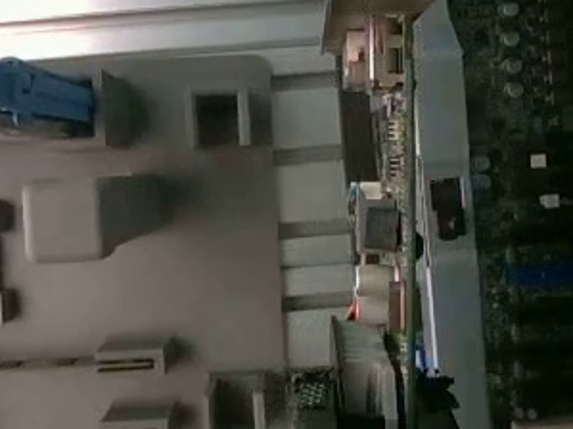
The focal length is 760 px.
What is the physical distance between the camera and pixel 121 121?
39.4 centimetres

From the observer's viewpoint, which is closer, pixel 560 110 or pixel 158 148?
pixel 560 110

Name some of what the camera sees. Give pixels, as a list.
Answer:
- gpu (370, 223)

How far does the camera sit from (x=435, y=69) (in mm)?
234

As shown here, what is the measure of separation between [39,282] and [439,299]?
0.249 m

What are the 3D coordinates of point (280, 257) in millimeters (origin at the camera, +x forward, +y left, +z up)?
(414, 3, -23)

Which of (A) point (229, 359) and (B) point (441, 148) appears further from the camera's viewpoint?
(A) point (229, 359)

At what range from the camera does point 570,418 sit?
38.7cm

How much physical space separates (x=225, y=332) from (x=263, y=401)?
50 mm

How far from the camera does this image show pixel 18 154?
408 millimetres

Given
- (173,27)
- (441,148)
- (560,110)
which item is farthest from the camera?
(173,27)

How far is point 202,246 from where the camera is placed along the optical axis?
1.340 feet

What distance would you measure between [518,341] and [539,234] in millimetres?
57

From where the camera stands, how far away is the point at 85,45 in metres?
0.409

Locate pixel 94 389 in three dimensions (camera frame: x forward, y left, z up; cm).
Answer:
(41.4, 10.2, -9.4)

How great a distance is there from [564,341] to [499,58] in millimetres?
152

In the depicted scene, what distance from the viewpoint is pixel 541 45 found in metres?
0.378

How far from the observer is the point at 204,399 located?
37.7 centimetres
